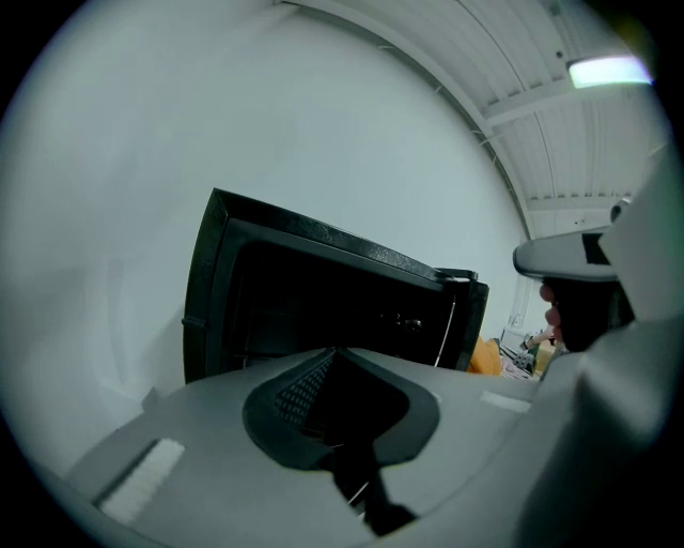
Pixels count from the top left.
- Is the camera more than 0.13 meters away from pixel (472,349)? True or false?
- True
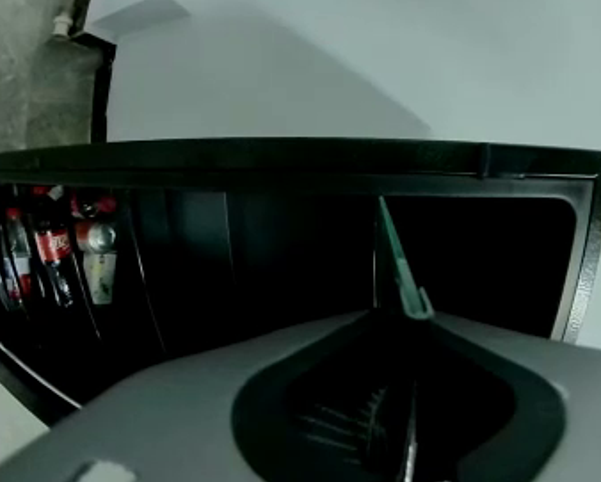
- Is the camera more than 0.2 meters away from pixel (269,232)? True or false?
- True
